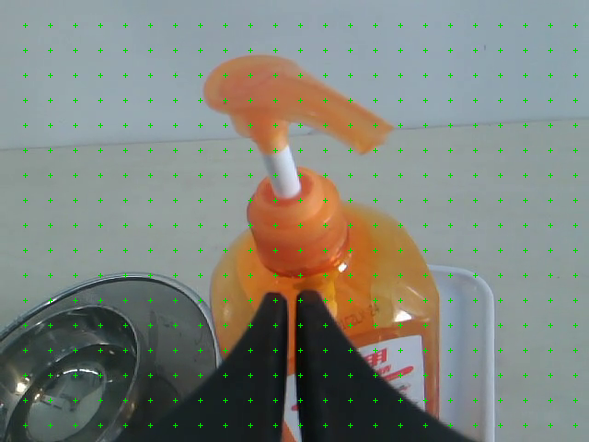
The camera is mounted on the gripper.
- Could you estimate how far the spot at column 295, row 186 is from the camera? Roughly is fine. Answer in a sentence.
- I'd say 16 cm.
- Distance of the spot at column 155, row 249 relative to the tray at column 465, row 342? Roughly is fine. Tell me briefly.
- Around 36 cm.
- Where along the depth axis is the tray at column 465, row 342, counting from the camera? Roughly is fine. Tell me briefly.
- Roughly 37 cm from the viewpoint.
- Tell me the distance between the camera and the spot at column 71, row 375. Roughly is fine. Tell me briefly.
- 38 cm or so.
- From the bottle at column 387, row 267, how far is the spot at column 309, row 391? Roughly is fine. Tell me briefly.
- About 11 cm.
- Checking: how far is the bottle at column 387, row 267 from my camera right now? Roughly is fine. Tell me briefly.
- Roughly 18 cm from the viewpoint.
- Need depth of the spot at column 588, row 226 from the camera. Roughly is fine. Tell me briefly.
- Roughly 44 cm from the viewpoint.
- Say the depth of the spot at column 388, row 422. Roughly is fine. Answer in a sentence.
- I'd estimate 6 cm.
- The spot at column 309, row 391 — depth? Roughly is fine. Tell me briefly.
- Roughly 7 cm.
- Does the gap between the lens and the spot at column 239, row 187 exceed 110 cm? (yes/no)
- no
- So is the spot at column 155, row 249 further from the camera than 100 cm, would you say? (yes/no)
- no
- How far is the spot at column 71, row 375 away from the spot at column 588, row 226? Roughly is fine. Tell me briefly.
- Around 48 cm, point to point.
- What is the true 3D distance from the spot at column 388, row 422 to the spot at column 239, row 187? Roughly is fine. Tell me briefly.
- Looks like 55 cm.
